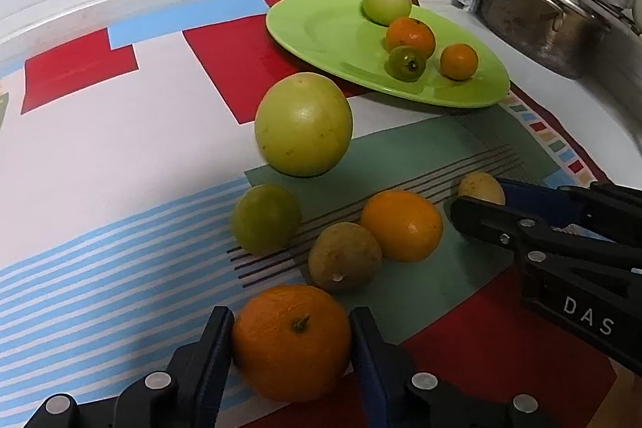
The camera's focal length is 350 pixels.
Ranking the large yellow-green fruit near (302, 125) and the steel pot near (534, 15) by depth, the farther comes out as the steel pot.
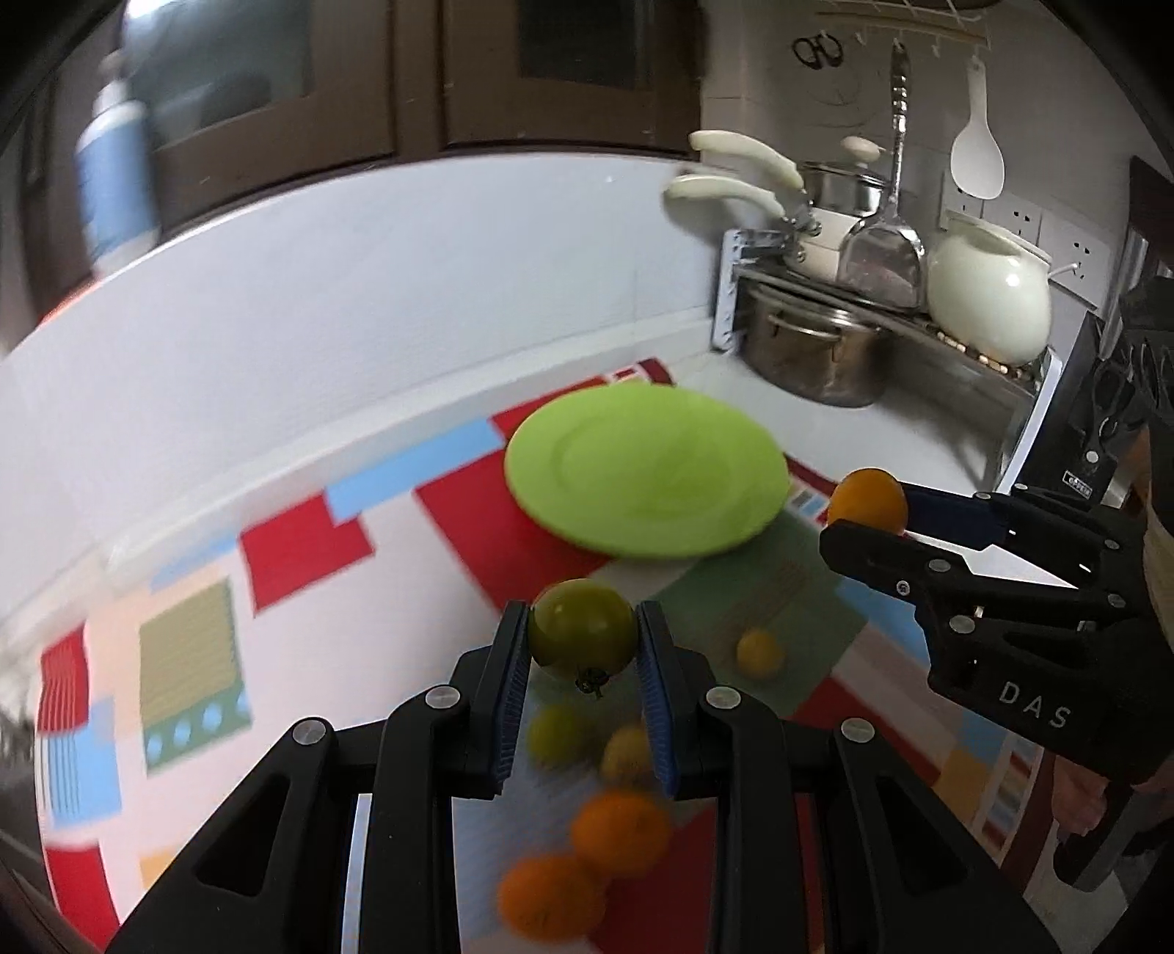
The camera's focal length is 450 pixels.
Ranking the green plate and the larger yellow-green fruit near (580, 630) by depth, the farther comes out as the green plate.
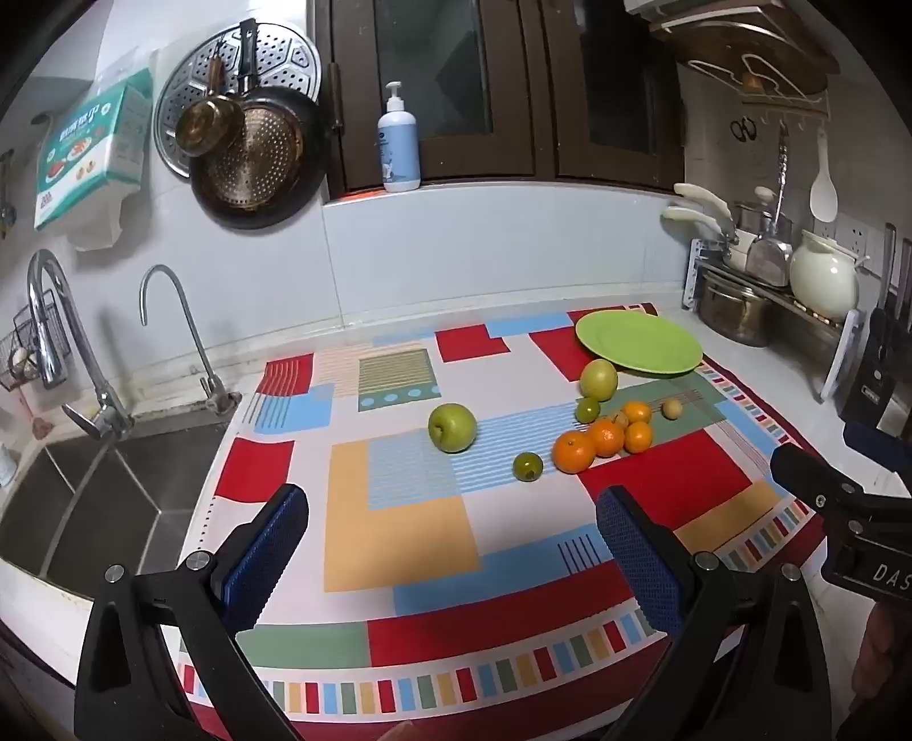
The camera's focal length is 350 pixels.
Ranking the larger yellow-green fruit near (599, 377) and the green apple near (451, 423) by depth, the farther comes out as the larger yellow-green fruit.
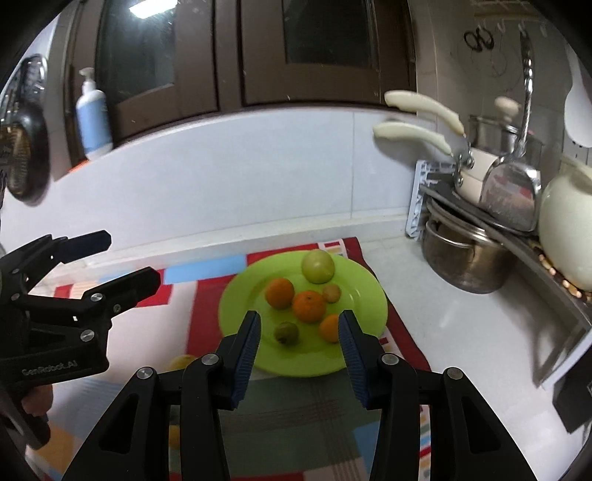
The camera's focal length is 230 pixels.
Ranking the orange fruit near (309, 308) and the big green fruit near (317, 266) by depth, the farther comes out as the big green fruit.
